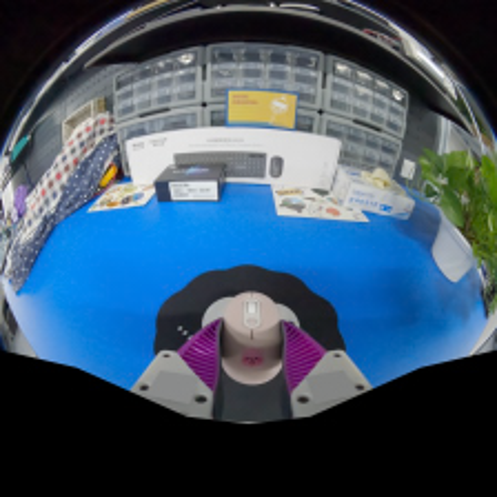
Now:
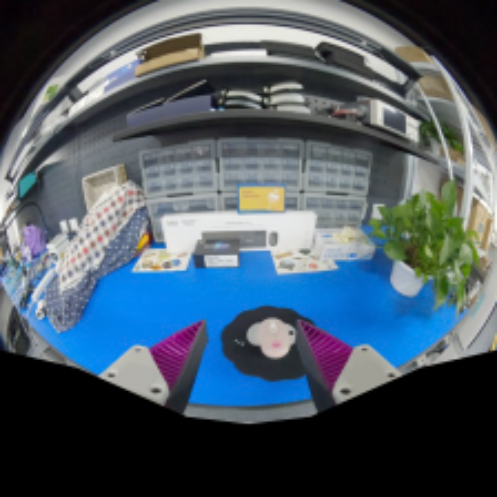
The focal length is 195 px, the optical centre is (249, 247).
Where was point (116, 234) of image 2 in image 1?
[76, 168]
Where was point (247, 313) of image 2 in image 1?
[215, 277]
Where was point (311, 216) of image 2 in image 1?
[334, 142]
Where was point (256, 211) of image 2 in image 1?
[252, 125]
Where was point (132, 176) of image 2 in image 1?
[111, 108]
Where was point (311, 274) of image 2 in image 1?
[329, 222]
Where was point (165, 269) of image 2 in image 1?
[122, 205]
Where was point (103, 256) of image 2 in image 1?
[60, 196]
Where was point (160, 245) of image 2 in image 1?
[129, 178]
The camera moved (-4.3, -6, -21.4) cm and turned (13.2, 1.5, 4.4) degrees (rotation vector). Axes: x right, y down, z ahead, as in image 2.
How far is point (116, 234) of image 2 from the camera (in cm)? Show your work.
Match in image 1: (76, 168)
Lens distortion: too large to triangulate
Depth: about 59.0 cm
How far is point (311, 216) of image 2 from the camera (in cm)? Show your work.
Match in image 1: (334, 142)
Lens distortion: too large to triangulate
Depth: about 64.5 cm
